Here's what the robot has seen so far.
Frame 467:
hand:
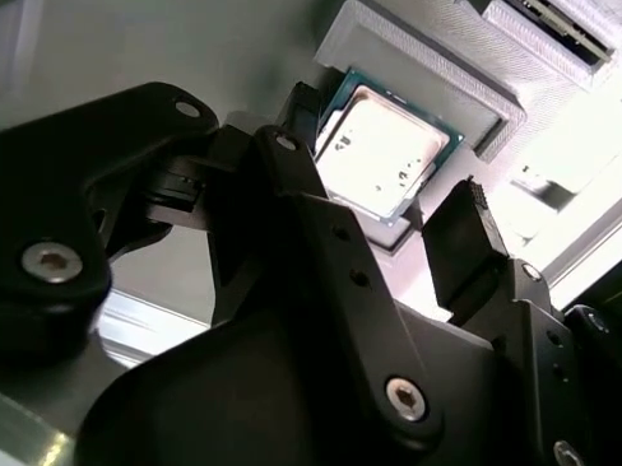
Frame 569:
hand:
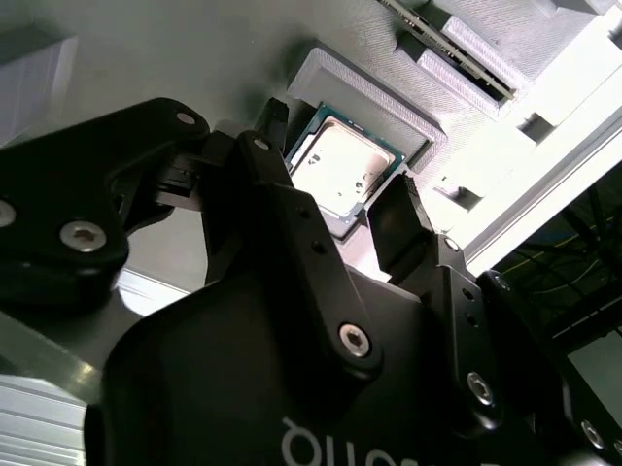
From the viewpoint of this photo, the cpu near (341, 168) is 0.143 m away.
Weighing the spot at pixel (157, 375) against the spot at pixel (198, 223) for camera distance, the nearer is the spot at pixel (157, 375).
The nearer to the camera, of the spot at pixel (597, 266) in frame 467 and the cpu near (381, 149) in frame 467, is the cpu near (381, 149) in frame 467.
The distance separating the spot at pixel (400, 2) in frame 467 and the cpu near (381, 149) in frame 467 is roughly 0.038 m.
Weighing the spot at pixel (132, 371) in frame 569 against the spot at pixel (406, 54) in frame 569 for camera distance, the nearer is the spot at pixel (132, 371) in frame 569.
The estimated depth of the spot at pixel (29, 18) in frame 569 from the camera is 0.123 m.
